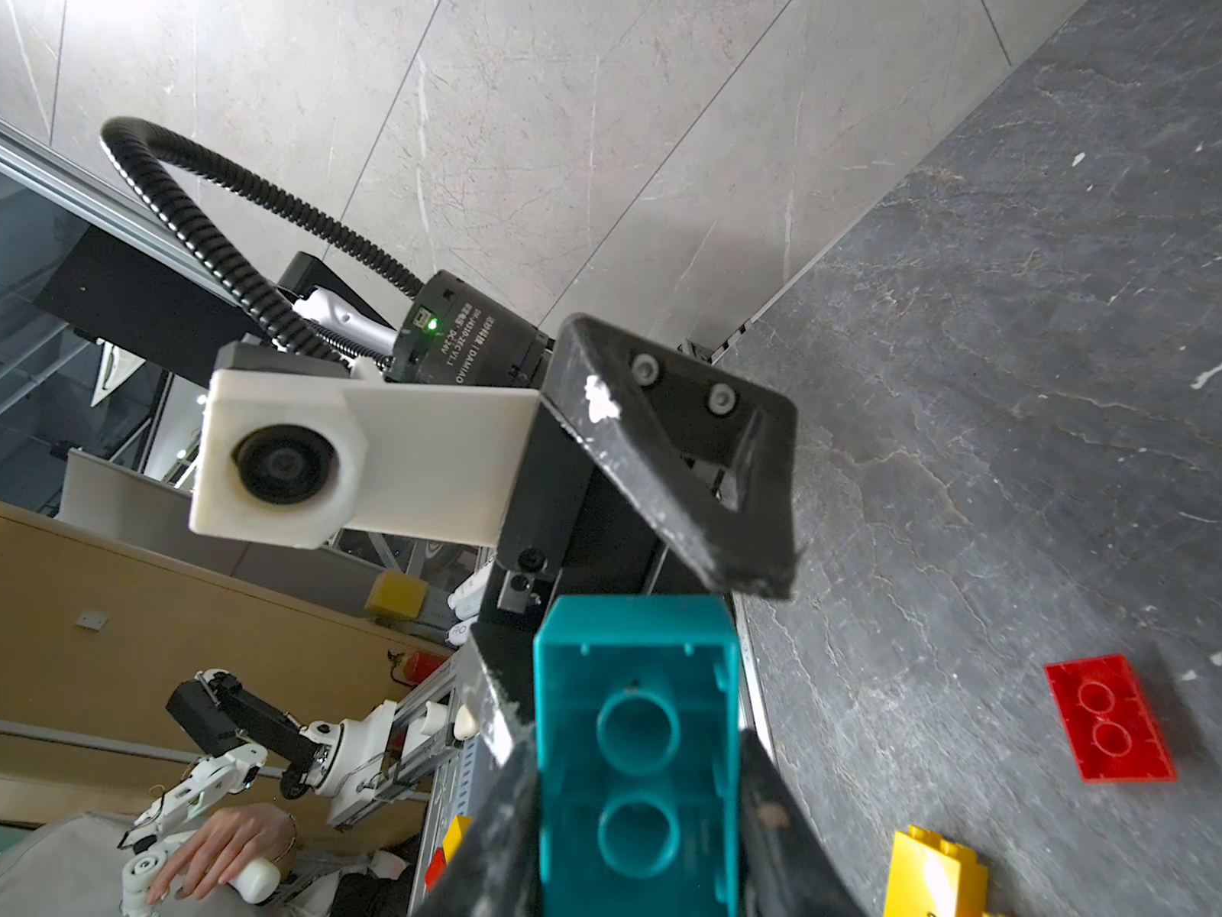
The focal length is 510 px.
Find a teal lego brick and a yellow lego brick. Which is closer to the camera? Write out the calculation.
Teal lego brick: pixel (637, 660), depth: about 7.7 cm
Yellow lego brick: pixel (937, 876), depth: about 24.5 cm
Comparison: 7.7 < 24.5
Answer: teal lego brick
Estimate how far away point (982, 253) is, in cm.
41.6
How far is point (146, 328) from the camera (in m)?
0.687
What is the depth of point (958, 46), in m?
0.528
